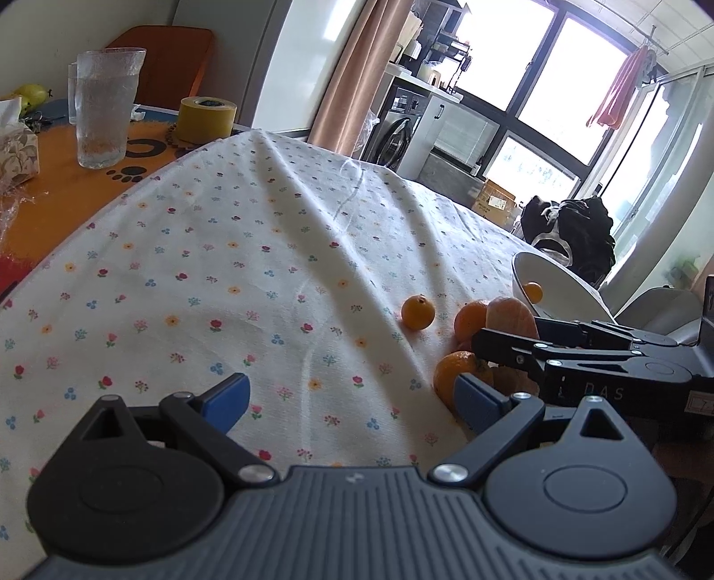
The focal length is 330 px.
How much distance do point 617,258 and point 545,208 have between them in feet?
1.601

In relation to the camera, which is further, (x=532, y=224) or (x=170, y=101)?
(x=532, y=224)

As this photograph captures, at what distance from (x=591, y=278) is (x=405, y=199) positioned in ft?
3.363

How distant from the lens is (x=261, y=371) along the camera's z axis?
0.563ft

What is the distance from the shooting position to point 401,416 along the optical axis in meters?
0.184

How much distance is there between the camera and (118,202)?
0.209 m

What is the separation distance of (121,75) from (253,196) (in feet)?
0.643

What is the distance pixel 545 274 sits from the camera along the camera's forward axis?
1.224 feet

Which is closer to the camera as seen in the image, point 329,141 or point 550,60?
point 329,141

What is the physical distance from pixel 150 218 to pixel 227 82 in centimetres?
79.9

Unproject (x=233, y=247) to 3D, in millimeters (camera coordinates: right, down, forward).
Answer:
(-89, -37, 233)

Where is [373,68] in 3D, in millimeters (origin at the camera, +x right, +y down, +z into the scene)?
(72, -845, 1008)

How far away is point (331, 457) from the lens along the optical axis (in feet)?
0.493

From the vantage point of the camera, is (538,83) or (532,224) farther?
(538,83)

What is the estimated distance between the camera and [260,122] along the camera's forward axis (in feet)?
2.754

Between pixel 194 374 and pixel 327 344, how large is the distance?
0.083m

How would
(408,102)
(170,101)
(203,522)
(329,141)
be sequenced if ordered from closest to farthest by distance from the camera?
(203,522)
(170,101)
(329,141)
(408,102)

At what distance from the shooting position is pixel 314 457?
147mm

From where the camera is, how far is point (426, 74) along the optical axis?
161.5 centimetres

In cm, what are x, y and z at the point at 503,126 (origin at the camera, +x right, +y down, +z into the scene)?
(122.9, -140.9, 226.8)

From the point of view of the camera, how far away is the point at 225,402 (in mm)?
109

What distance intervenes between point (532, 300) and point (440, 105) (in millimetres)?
2238

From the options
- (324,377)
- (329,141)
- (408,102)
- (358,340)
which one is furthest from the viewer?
(408,102)
